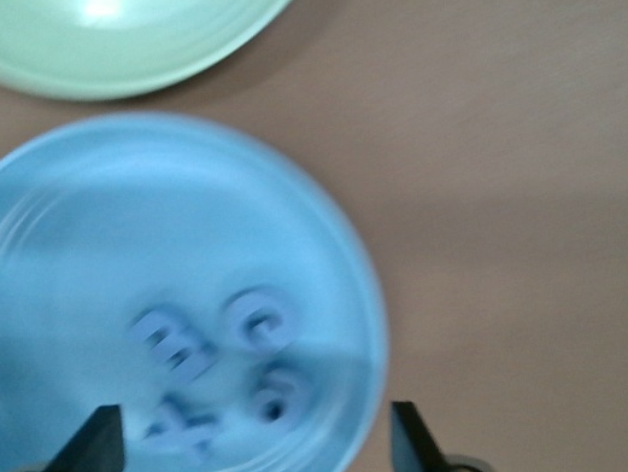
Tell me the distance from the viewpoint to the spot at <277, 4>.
7.2in
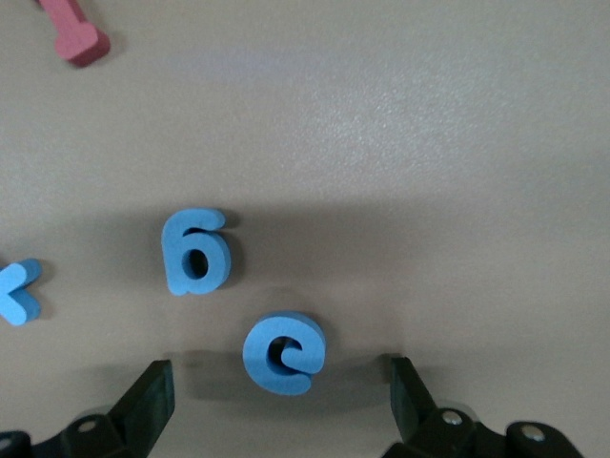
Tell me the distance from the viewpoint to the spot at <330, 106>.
5.4in
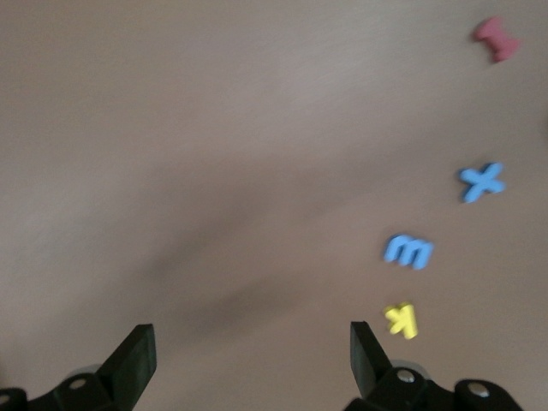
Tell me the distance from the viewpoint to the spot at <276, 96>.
10.1in
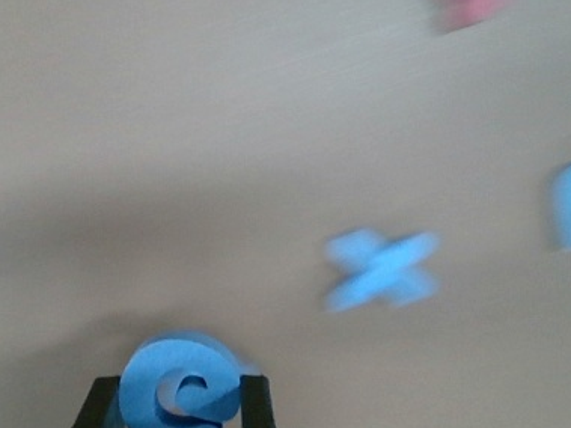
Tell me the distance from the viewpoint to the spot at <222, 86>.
8.4in
